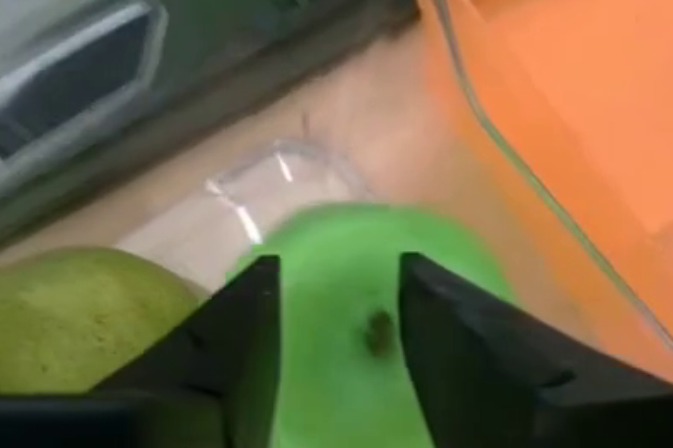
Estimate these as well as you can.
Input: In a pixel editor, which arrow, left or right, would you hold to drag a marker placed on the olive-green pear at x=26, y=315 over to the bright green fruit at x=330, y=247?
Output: right
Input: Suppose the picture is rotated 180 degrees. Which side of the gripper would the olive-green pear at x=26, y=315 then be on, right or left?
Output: right
